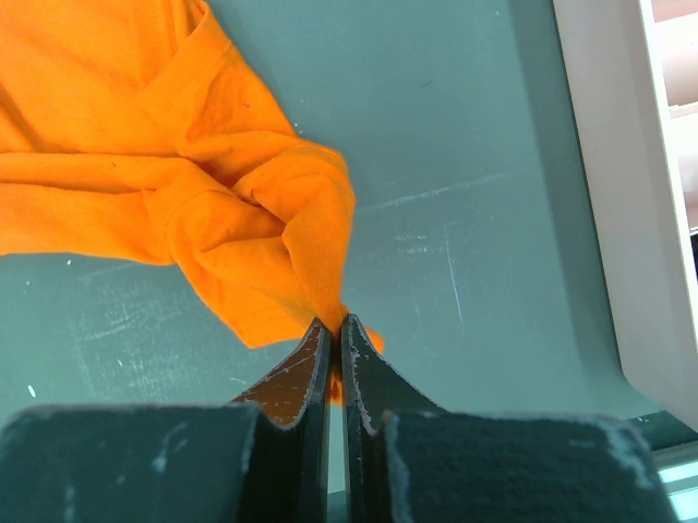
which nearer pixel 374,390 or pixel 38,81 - Pixel 374,390
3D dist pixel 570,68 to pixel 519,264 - 12 centimetres
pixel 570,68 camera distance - 25 centimetres
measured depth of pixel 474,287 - 28 centimetres
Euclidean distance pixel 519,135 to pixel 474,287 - 10 centimetres
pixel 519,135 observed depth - 27 centimetres
